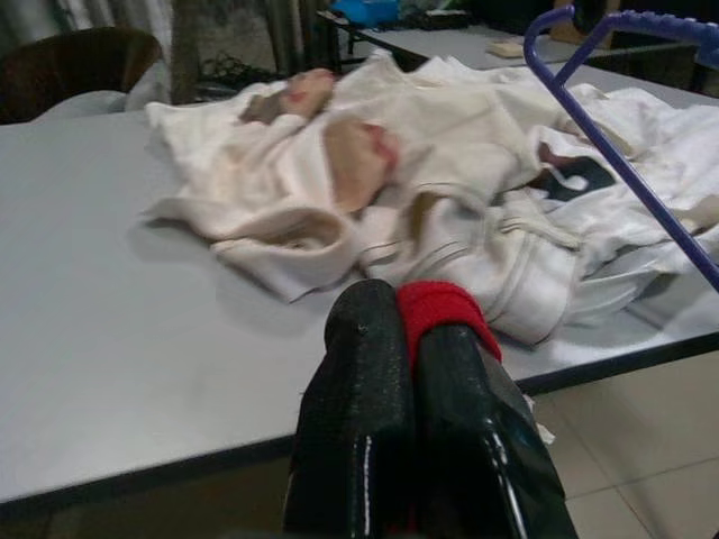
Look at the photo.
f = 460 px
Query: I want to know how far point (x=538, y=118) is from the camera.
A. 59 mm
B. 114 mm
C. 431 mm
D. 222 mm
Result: C. 431 mm
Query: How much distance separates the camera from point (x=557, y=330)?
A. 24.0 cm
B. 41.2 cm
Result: A. 24.0 cm
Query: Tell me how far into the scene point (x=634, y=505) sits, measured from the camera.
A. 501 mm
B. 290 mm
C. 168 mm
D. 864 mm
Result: D. 864 mm
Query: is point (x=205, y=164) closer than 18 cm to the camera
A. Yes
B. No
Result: B. No
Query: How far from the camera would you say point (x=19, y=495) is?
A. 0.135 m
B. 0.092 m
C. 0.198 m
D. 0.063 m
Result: C. 0.198 m
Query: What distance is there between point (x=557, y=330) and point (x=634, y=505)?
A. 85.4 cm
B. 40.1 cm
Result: A. 85.4 cm
